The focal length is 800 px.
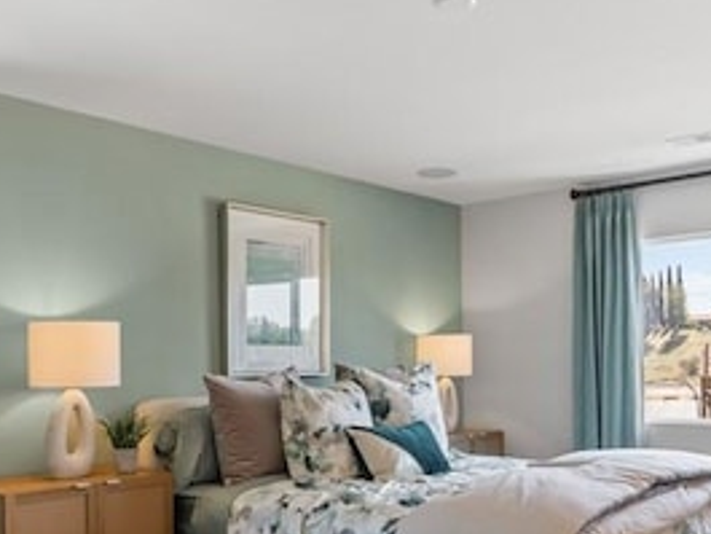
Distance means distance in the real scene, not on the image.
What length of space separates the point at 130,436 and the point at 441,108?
84.7 inches

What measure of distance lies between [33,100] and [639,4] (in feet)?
8.51

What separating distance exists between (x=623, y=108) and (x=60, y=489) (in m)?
3.10

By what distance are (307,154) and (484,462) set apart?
2035 millimetres

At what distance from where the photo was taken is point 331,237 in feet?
16.9

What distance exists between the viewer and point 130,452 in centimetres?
367

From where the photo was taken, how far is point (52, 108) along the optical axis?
12.6ft

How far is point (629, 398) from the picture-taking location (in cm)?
511

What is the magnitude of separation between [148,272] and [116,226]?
285mm

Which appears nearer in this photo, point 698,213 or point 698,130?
point 698,130

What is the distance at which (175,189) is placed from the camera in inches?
170

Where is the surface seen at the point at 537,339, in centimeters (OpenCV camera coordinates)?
(131, 54, 574)

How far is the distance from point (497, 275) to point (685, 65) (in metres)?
2.78

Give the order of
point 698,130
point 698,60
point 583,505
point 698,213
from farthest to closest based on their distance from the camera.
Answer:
1. point 698,213
2. point 698,130
3. point 698,60
4. point 583,505

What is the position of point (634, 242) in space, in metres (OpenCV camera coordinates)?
(1.81, -0.14, 5.27)

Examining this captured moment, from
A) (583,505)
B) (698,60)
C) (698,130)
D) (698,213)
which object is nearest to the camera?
(583,505)

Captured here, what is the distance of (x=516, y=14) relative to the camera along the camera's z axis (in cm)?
289

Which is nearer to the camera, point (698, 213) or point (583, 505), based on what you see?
point (583, 505)

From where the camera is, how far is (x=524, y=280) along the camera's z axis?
19.2 feet

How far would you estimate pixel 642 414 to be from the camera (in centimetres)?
519

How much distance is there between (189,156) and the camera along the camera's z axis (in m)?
4.41

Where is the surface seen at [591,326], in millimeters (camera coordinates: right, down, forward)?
(1566, 410, 5318)
